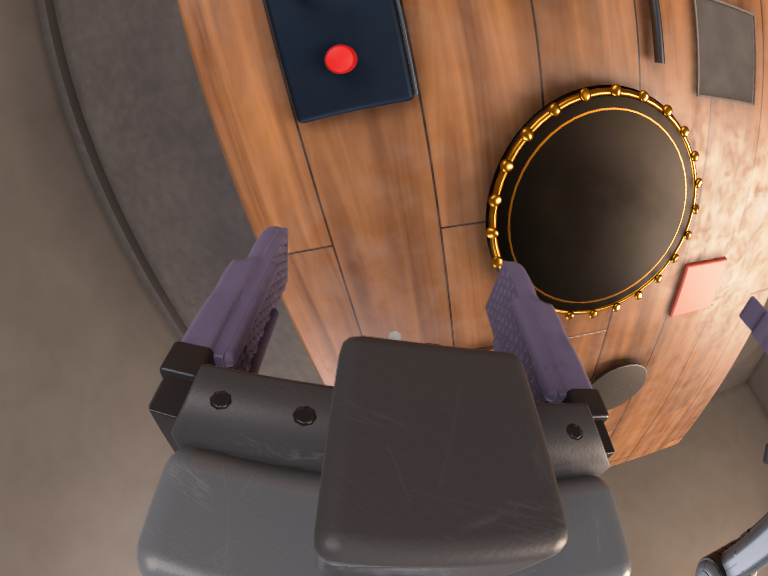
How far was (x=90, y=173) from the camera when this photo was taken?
103.0 centimetres

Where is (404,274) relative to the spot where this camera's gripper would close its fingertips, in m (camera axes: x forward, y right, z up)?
(0.255, 0.020, 0.008)

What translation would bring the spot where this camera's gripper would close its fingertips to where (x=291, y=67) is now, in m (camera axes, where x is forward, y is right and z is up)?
(0.106, -0.085, 0.185)

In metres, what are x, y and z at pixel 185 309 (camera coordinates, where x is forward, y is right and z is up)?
(1.494, -0.934, -0.101)

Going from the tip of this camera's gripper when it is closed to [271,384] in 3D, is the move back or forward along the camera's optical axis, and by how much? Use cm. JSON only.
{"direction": "back", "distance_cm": 8.7}

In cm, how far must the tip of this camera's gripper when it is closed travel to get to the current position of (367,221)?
22.6

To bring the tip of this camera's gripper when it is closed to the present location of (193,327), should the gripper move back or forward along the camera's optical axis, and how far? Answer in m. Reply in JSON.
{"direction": "back", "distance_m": 0.067}

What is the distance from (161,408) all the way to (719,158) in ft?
1.859

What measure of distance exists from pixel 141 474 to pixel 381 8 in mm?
1657

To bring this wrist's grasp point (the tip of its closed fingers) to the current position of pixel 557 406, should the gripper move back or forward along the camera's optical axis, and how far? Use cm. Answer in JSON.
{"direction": "back", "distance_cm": 8.2}

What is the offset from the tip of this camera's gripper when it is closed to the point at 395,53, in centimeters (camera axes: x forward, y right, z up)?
(9.9, 0.5, 19.1)

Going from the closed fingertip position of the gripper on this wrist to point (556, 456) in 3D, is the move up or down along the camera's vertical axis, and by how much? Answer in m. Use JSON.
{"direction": "down", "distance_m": 0.045}

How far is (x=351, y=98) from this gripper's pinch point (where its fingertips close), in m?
0.204

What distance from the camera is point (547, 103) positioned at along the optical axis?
289 millimetres

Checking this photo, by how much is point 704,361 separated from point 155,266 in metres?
1.894

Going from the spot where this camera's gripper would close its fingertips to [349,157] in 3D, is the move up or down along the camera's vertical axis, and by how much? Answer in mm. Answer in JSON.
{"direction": "up", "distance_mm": 120}

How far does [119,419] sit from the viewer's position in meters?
1.065

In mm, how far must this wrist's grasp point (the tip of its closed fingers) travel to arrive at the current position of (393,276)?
257

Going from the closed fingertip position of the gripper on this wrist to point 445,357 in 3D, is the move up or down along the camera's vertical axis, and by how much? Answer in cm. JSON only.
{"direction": "down", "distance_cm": 1.9}

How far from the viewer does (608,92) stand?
25.4 centimetres
